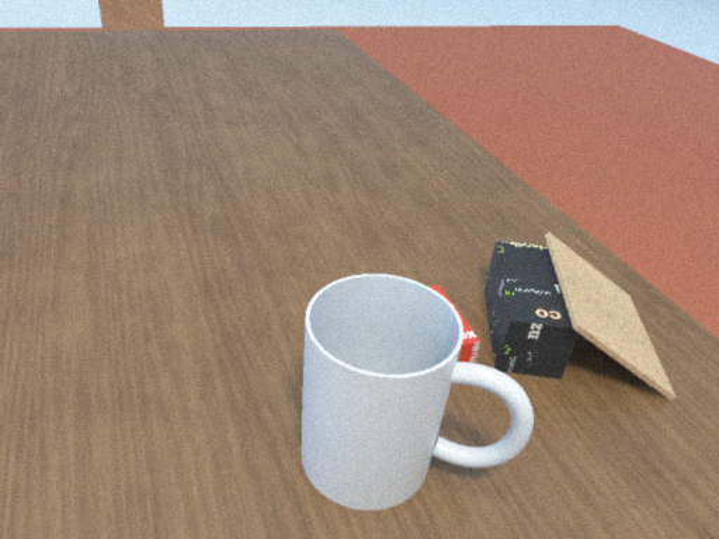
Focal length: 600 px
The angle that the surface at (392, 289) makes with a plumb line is 0°.
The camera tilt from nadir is 55°.
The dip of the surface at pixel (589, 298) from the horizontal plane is 32°.
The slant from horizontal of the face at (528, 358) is 90°.
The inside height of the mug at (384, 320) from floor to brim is 86 mm.
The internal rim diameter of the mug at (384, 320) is 68 mm.
